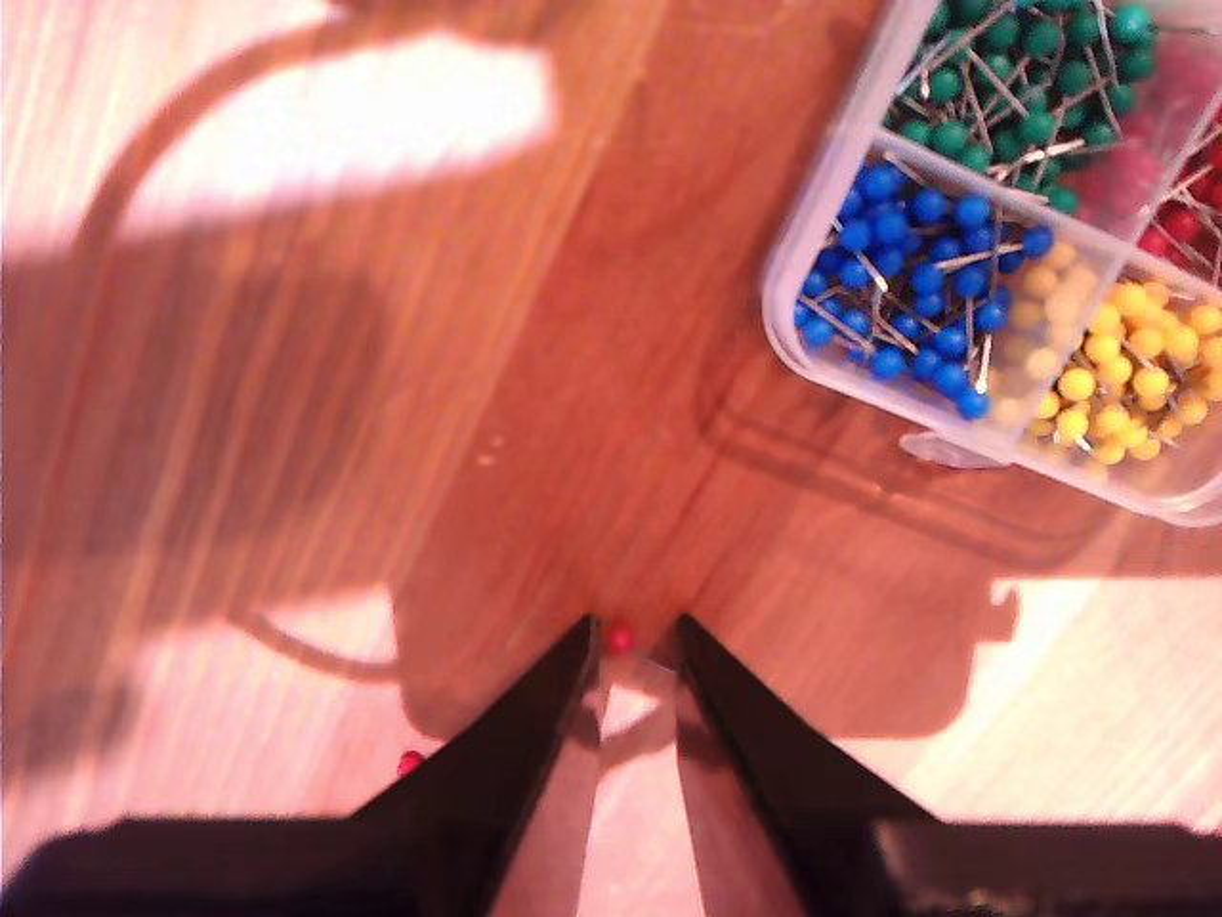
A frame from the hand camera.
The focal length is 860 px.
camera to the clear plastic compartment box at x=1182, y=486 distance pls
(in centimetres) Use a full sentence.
From the lens, the clear plastic compartment box at x=1182, y=486 is about 11.1 cm away.

